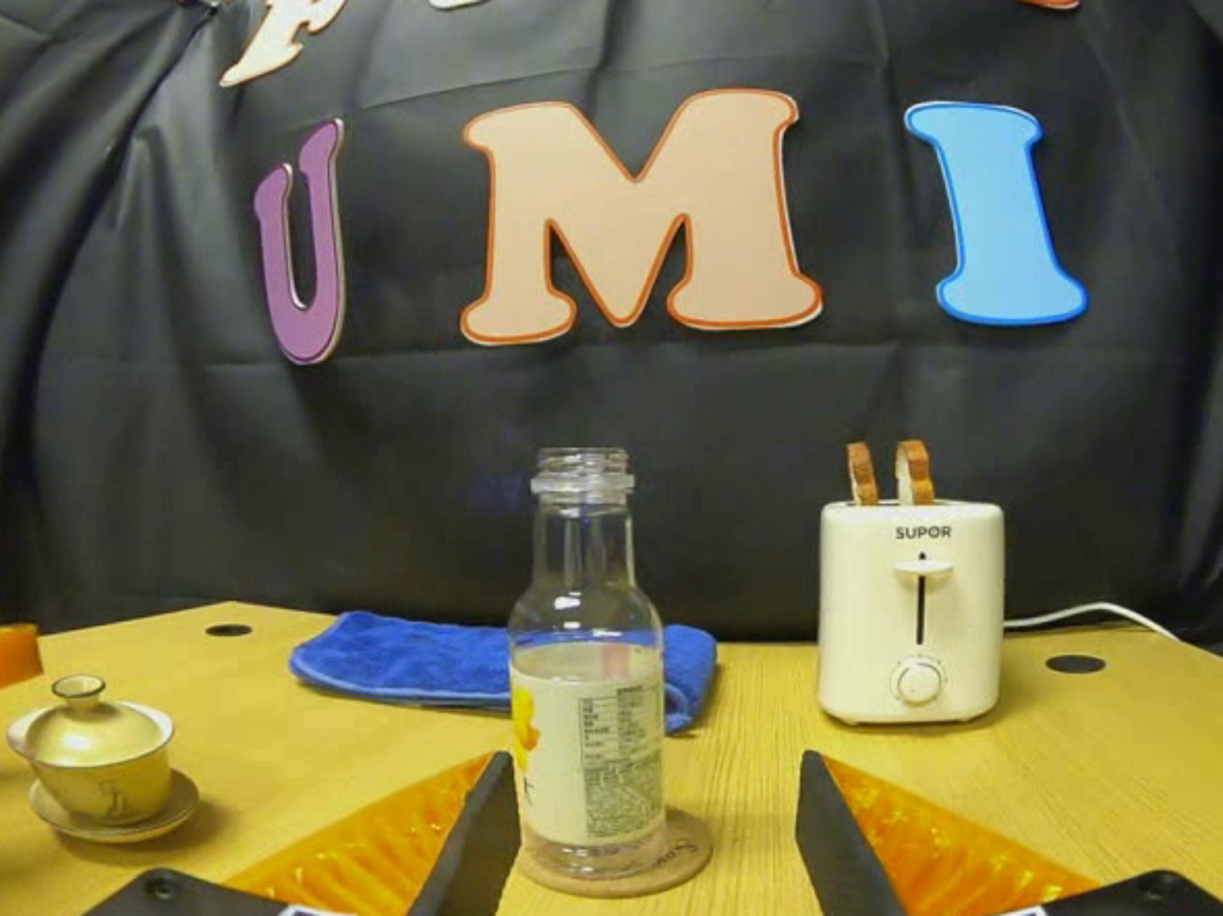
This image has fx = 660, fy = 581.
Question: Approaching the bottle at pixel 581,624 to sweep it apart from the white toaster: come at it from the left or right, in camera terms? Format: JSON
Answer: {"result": "right"}

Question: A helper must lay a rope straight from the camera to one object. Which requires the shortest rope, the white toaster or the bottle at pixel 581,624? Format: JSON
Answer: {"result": "the bottle"}

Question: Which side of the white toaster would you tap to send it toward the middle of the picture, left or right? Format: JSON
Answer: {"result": "right"}

